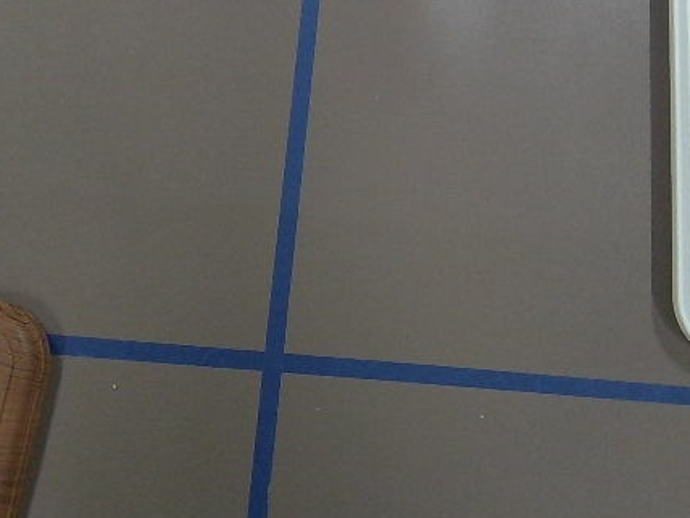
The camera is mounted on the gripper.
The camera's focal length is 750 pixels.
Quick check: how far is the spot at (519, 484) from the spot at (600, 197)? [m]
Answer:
0.164 m
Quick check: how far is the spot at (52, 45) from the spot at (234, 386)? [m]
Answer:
0.213 m
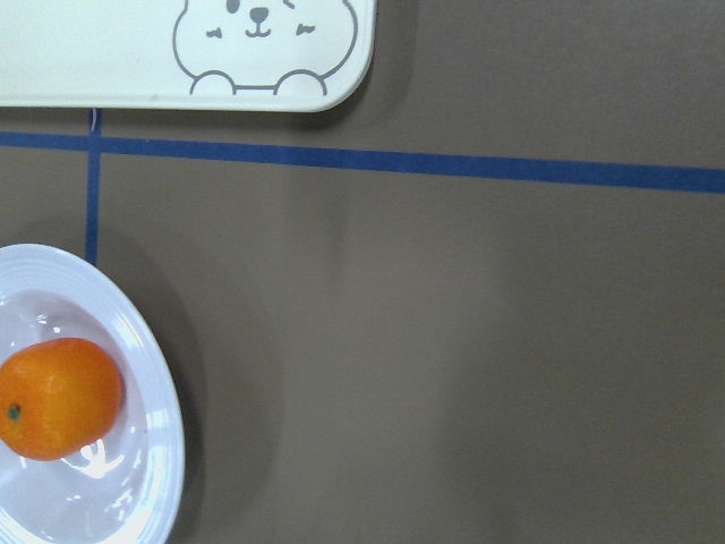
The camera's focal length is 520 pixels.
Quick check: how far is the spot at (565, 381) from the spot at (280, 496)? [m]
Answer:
0.177 m
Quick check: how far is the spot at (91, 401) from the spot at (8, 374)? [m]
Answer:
0.049 m
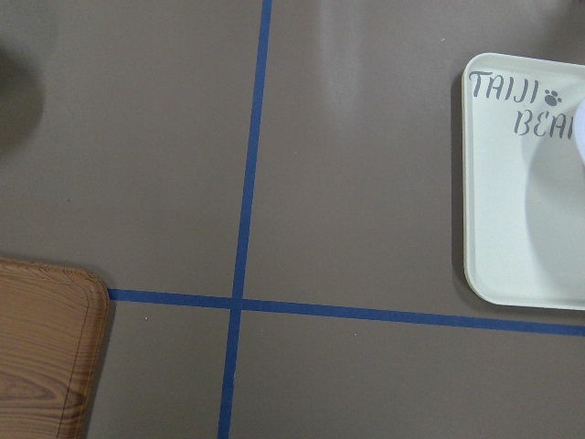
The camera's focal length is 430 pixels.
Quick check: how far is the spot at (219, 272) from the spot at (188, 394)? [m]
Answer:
0.109 m
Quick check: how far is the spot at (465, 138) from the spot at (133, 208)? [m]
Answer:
0.338 m
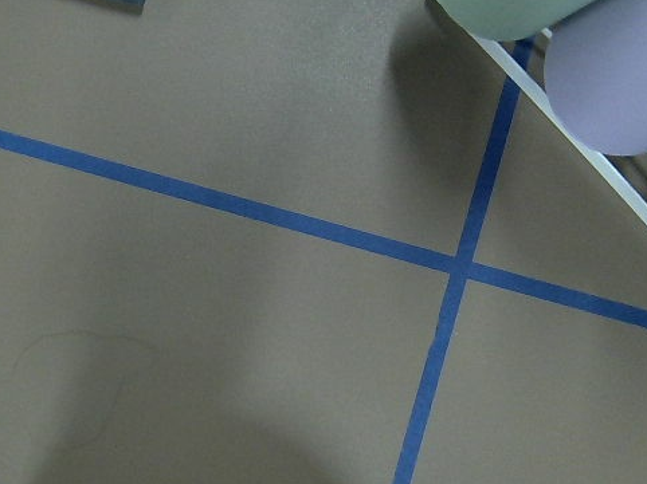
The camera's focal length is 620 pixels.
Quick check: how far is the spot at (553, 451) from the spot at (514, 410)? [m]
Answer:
0.032 m
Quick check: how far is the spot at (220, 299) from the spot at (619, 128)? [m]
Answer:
0.216 m
